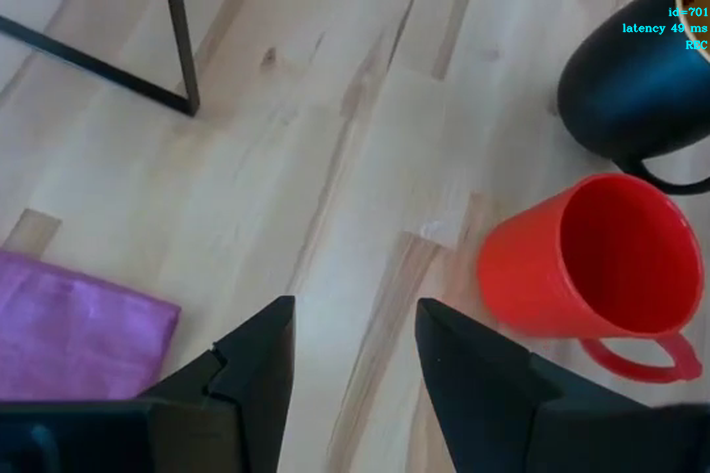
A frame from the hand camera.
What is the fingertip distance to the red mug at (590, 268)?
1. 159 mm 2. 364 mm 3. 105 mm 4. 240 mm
4
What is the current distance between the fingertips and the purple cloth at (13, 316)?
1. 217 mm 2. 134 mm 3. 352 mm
1
